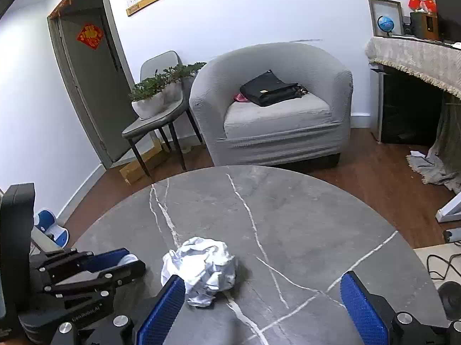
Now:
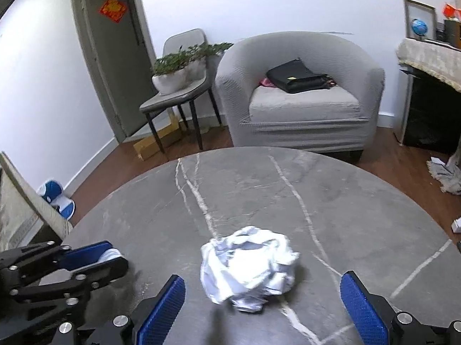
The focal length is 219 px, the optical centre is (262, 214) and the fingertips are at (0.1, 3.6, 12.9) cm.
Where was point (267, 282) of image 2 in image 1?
[206, 280]
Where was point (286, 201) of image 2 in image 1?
[237, 213]
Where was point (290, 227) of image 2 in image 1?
[238, 235]
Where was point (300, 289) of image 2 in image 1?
[244, 286]
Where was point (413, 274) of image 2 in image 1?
[352, 267]
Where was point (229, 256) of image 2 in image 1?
[180, 262]
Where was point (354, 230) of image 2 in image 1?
[295, 232]
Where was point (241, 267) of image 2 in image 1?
[186, 270]
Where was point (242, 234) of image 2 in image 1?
[189, 244]
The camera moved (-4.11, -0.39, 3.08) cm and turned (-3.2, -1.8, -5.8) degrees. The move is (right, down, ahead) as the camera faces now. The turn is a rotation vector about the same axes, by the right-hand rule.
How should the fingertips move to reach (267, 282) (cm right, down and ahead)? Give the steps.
Match in image 1: (206, 280)
Lens distortion: small
Without the rotation = (206, 280) rotated by (3.2, 1.8, 5.8) degrees = (208, 261)
Disparity in x = 208 - 267 = -59 px
Pixels from centre = 208 - 262 = -54 px
Depth = (focal length * move right - pixels from centre * move ahead) / disparity = (219 * (-4.11) - (-54) * 3.08) / (-59) = (-900.09 - (-166.32)) / (-59) = -733.77 / (-59) = 12.4 cm
Right of the camera ≈ 0.3 cm
Down from the camera ≈ 4.0 cm
From the fingertips = (right, down, depth) - fingertips = (0.3, 4.0, 12.4) - (0.1, 3.6, 12.9) = (0.2, 0.4, -0.5) cm
Between the fingers? yes
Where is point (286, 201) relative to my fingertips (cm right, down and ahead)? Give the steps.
Match in image 1: (237, 213)
Lens distortion: small
Without the rotation = (237, 213) rotated by (3.2, 1.8, 5.8) degrees = (245, 199)
Disparity in x = 245 - 286 = -41 px
Pixels from centre = 245 - 262 = -17 px
Depth = (focal length * move right - pixels from centre * move ahead) / disparity = (219 * (-4.11) - (-17) * 3.08) / (-41) = (-900.09 - (-52.36)) / (-41) = -847.73 / (-41) = 20.7 cm
Right of the camera = (x - centre x) * depth / focal length = (286 - 262) * 20.7 / 219 = 2.3 cm
Down from the camera = (y - centre y) * depth / focal length = (201 - 214) * 20.7 / 219 = -1.2 cm
From the fingertips = (right, down, depth) - fingertips = (2.3, -1.2, 20.7) - (0.1, 3.6, 12.9) = (2.2, -4.8, 7.8) cm
Between the fingers? no
